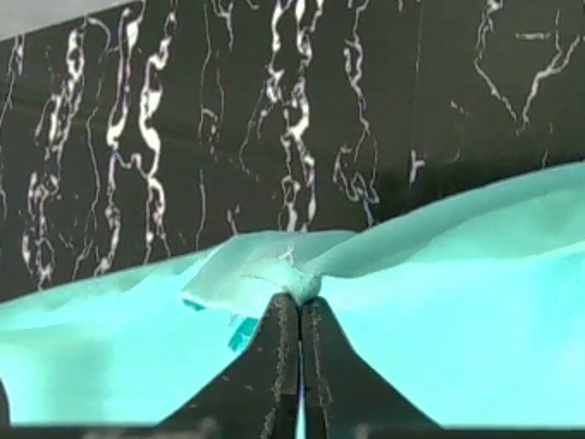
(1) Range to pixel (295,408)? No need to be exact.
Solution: Its depth is about 9 cm.
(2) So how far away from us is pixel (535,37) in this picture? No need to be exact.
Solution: 31 cm or so.
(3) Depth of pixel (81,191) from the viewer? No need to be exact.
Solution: The camera is 54 cm from pixel (81,191).
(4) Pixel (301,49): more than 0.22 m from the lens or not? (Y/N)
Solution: Y.
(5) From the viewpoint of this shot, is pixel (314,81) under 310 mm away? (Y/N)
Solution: N.
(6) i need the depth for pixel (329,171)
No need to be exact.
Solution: Roughly 38 cm from the viewpoint.
